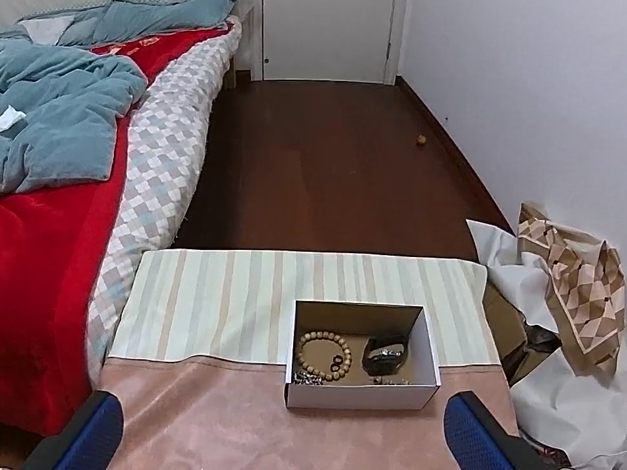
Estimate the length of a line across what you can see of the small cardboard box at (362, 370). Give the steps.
Physical size ~ 13.7 cm
Edge pixels: (362, 410), (364, 304)
Apparent size = sqrt((364 - 362)**2 + (410 - 304)**2) = 106 px
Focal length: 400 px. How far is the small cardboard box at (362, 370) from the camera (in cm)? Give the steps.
Distance = focal length * physical size / apparent size = 400 * 13.7 / 106 = 51.7 cm
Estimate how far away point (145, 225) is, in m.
0.679
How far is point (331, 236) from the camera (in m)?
1.340
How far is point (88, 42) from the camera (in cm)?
156.6
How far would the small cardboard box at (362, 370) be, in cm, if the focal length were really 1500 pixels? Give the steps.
Distance = focal length * physical size / apparent size = 1500 * 13.7 / 106 = 193.9 cm
